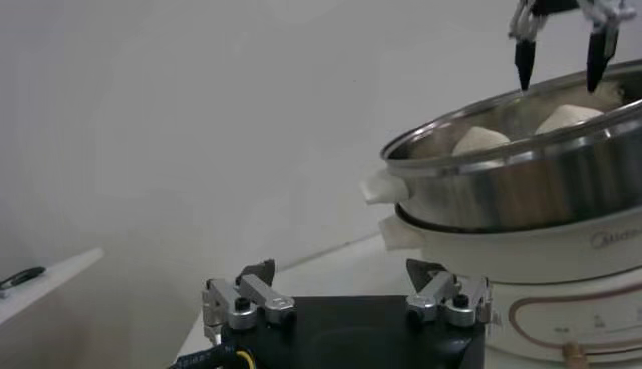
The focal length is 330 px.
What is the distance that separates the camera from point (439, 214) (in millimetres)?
313

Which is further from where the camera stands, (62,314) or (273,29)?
(62,314)

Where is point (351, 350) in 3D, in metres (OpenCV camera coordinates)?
(0.011, 0.065, 0.131)

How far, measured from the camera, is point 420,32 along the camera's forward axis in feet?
2.17

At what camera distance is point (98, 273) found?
2.332ft

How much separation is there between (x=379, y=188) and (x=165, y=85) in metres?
0.50

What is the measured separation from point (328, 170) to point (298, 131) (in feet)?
0.35

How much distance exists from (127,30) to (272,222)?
1.514ft

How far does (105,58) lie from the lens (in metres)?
0.61

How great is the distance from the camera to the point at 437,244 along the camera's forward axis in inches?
13.11

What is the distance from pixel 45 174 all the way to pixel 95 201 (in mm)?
102

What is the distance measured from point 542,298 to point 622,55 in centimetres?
67.5

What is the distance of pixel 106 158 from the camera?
2.145ft

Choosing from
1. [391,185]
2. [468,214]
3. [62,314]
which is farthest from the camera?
[62,314]

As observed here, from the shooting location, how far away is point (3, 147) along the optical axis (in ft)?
2.06

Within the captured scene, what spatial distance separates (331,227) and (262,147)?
0.23m

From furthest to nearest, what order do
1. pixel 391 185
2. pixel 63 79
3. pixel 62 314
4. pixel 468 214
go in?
1. pixel 62 314
2. pixel 63 79
3. pixel 391 185
4. pixel 468 214

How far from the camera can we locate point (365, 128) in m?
0.70

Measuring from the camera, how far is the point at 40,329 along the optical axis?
73.0 centimetres

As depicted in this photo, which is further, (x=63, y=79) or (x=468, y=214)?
(x=63, y=79)

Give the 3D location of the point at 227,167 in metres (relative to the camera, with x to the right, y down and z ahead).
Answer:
(-0.199, -0.037, 0.687)

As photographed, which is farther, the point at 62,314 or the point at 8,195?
the point at 62,314

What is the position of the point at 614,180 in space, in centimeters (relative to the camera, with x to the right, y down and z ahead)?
(20.4, -0.3, 22.8)
